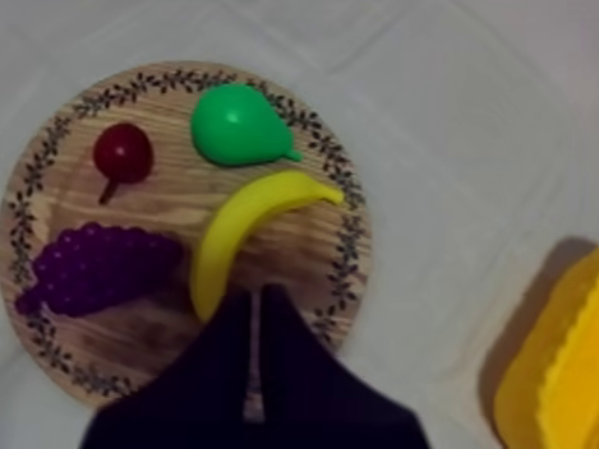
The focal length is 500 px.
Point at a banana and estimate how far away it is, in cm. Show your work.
Position in the image: (247, 225)
Edge pixels: (190, 284), (310, 177)
Apparent size = √((310 − 190)² + (284 − 177)²) = 161 px
Actual size ≈ 12.3 cm
Depth = focal length × actual size ÷ apparent size = 500 × 12.3 ÷ 161 = 38.2 cm
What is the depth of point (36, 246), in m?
0.37
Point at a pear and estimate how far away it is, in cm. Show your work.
Position in the image: (239, 126)
Edge pixels: (190, 130), (283, 119)
Apparent size = √((283 − 190)² + (130 − 119)²) = 94 px
Actual size ≈ 7.2 cm
Depth = focal length × actual size ÷ apparent size = 500 × 7.2 ÷ 94 = 38.3 cm
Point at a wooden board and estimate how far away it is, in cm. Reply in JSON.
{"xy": [19, 225], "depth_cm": 36.8}
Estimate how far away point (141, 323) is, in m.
0.36
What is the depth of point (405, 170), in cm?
42.9
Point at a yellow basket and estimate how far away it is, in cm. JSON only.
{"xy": [598, 353], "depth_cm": 40.1}
